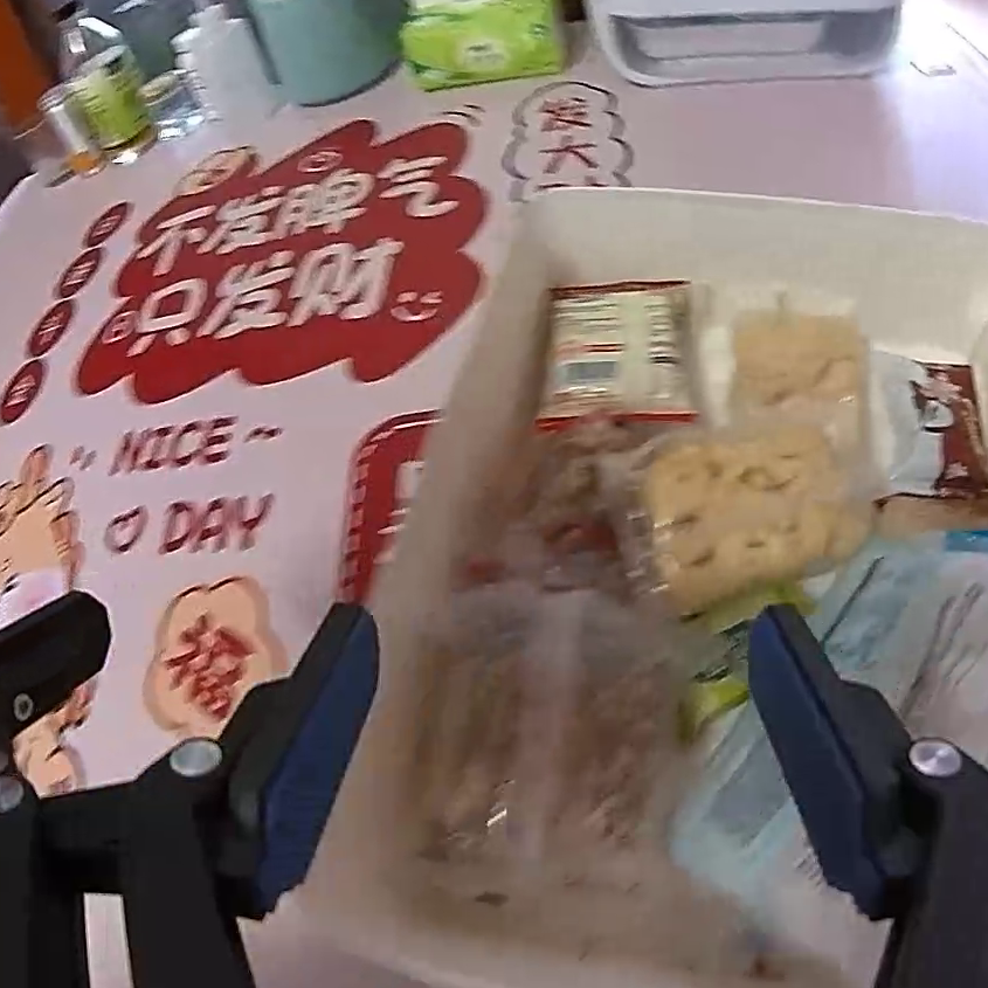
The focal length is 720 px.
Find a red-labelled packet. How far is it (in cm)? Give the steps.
Pixel: (620, 350)
Opposite edges: (547, 359), (694, 351)
Span in the image = √((694 - 547)² + (359 - 351)²) = 147 px
True span ≈ 6.9 cm
Distance from the camera = focal length × true span / span in the image = 720 × 6.9 / 147 = 33.8 cm
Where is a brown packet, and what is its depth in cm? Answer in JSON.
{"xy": [947, 432], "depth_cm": 29.4}
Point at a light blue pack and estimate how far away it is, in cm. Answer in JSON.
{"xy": [947, 665], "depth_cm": 17.1}
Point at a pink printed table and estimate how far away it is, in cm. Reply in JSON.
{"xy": [971, 139], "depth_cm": 44.5}
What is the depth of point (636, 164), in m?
0.468
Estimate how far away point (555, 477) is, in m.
0.296
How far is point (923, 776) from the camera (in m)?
0.070
